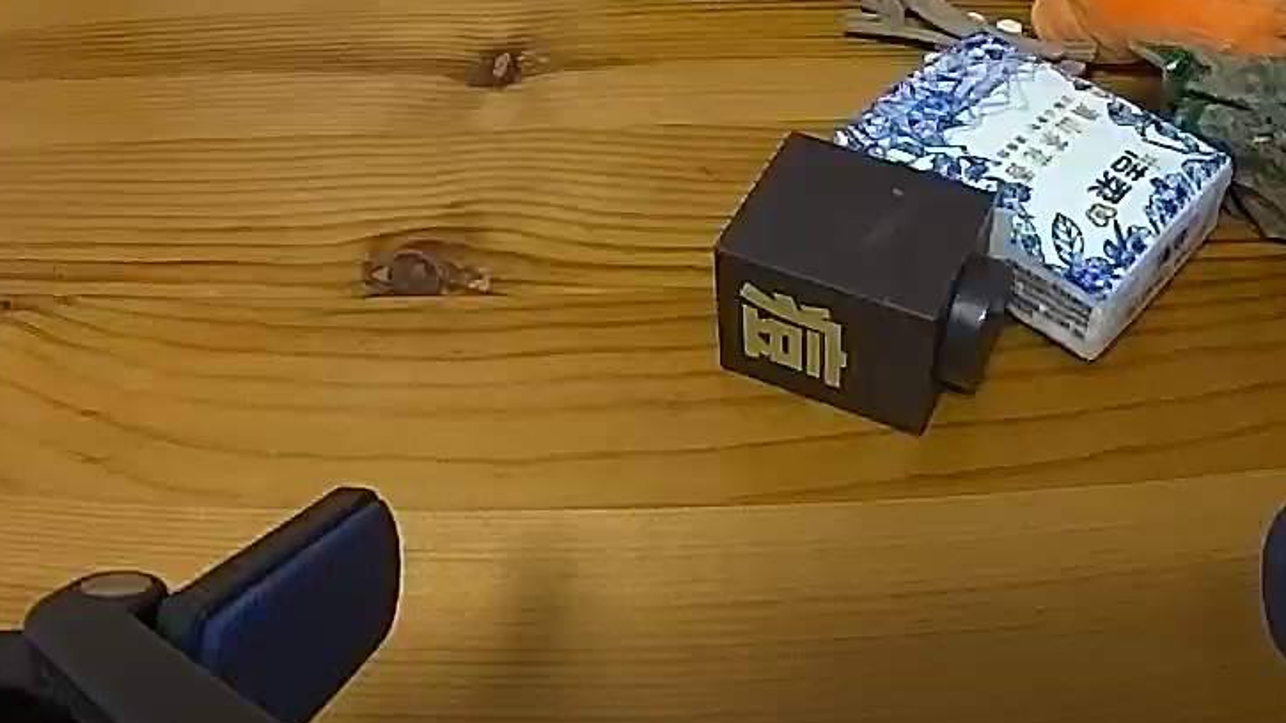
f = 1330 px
Operator: the dark cube, width
Robot: approx. 4.7cm
Operator: Estimate how far the dark cube seen at x=857, y=275 lies from the blue-patterned box seen at x=1104, y=195 in the physical scene.
Robot: approx. 5.4cm
Operator: what is distance of the blue-patterned box to the camera
Robot: approx. 23.8cm
